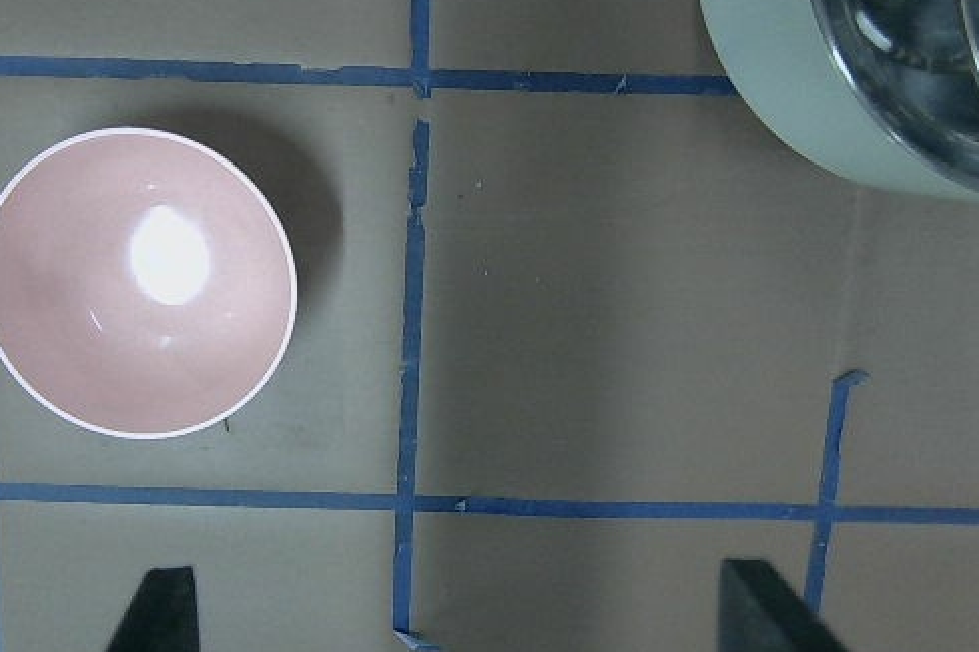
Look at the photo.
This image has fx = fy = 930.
The gripper must shift which way to line up with the lid near (917, 3), left or right?
right
Looking through the gripper camera, what's the vertical distance between the gripper's aim line and the lid near (917, 3) (centimetres)?
up 14.6
Still short of the lid near (917, 3) after the jaws advance 60 centimeters straight ahead?
no
